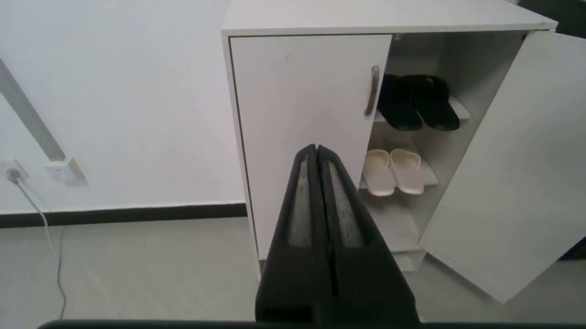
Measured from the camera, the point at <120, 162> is 35 inches away.
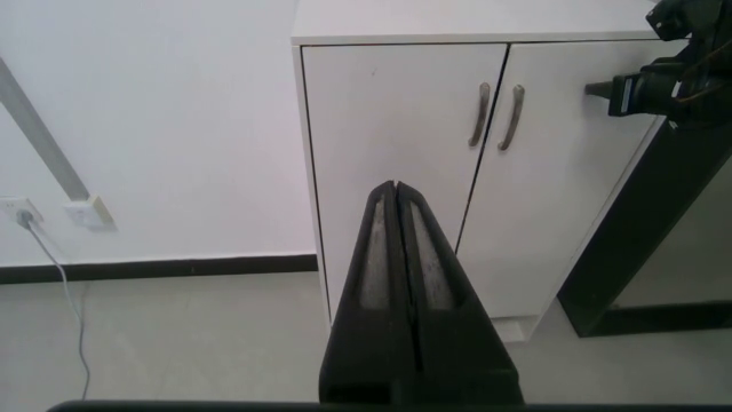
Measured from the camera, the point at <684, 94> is 14 inches away.
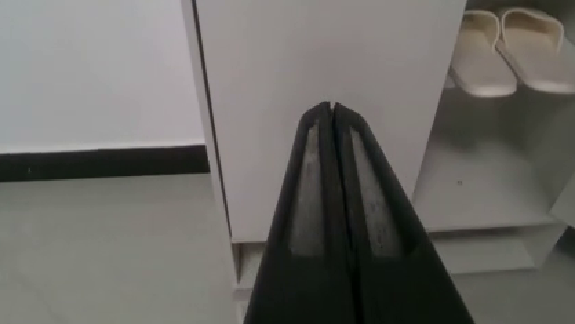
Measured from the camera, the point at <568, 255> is 30 inches away.
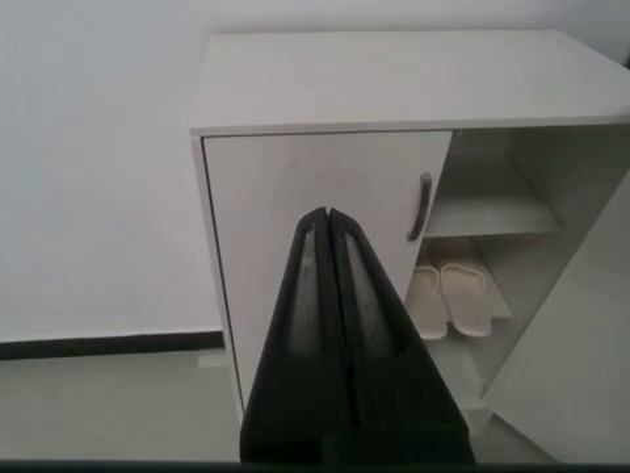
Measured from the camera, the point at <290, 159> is 16 inches away.
